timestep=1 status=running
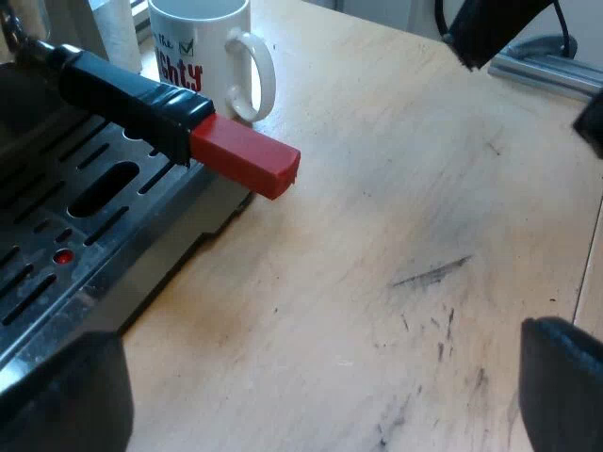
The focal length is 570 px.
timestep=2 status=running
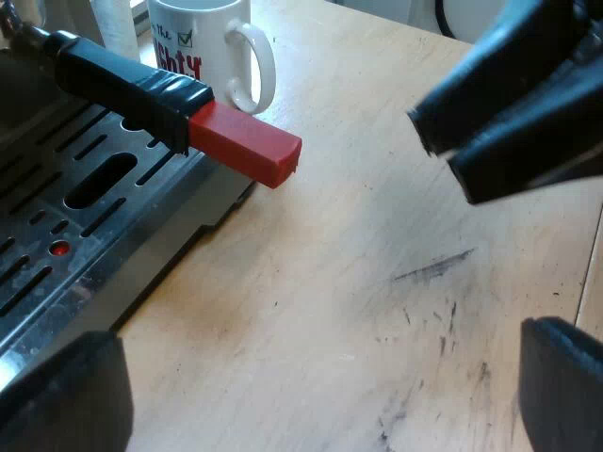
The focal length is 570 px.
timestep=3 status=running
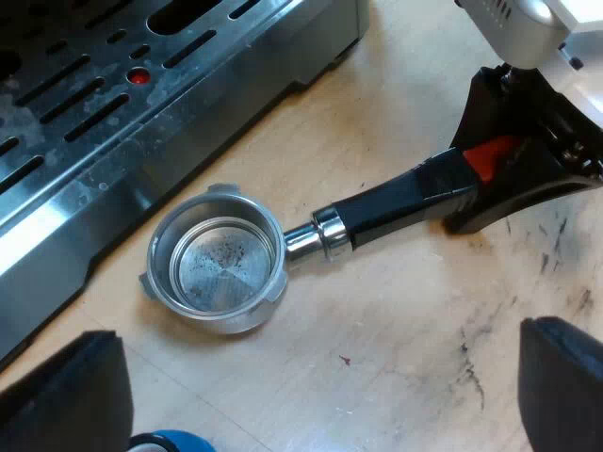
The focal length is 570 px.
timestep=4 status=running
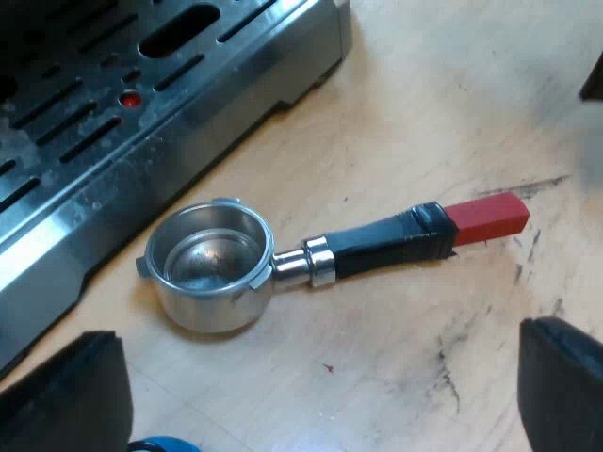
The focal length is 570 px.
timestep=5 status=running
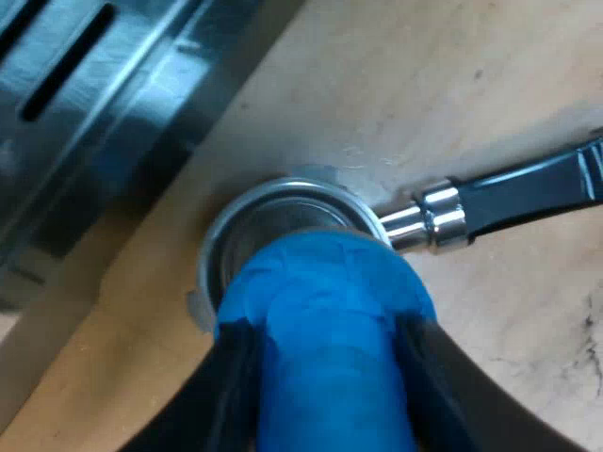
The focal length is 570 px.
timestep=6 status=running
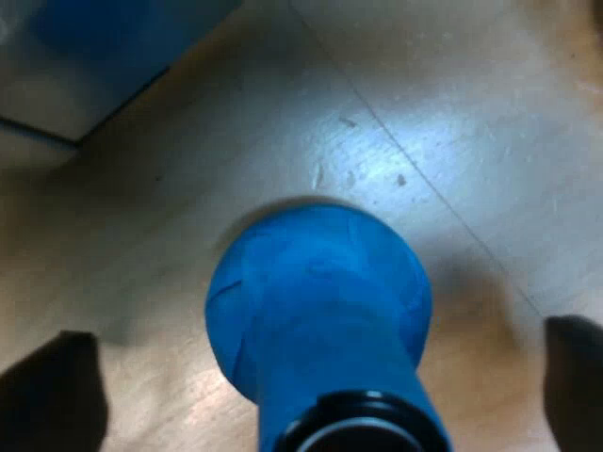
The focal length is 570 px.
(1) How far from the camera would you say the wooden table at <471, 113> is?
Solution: 5.1 inches.
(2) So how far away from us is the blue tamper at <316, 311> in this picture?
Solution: 3.8 inches.
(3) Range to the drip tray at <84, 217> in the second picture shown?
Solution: 13.1 inches.
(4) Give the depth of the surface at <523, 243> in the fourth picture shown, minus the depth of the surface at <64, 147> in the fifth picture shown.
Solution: 7.6 inches.
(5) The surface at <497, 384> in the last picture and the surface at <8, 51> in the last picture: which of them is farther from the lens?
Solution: The surface at <497, 384> in the last picture.
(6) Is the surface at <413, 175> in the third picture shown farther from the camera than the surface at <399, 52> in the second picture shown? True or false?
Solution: False.
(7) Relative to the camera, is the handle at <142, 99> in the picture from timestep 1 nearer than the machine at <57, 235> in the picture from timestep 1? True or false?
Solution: True.
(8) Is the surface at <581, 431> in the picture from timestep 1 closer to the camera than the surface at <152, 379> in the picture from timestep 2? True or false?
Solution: True.
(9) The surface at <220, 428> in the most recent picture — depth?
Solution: 5.6 inches.
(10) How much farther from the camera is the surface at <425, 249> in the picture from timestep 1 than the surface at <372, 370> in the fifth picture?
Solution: 12.8 inches.
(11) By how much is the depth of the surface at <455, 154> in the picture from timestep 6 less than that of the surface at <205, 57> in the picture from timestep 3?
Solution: 6.1 inches.
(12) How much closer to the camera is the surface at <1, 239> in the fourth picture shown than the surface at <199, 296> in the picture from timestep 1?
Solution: 5.5 inches.
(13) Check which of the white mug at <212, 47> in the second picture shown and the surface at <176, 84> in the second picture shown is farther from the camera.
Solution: The white mug at <212, 47> in the second picture shown.
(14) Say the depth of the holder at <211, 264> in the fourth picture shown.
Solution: 11.3 inches.
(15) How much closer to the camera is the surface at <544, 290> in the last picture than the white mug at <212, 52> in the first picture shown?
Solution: 12.3 inches.
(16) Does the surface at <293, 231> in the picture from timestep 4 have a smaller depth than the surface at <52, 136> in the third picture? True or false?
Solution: False.
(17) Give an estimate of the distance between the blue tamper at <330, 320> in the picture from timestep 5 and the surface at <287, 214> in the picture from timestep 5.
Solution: 2.8 inches.
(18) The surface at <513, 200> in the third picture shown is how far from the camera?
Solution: 10.4 inches.
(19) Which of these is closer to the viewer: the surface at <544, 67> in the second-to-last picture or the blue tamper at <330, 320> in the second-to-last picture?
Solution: The blue tamper at <330, 320> in the second-to-last picture.
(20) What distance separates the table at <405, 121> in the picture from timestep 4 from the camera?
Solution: 15.0 inches.
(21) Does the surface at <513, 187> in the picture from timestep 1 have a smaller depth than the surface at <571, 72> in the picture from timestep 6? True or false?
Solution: False.
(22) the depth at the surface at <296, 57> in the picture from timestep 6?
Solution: 4.9 inches.
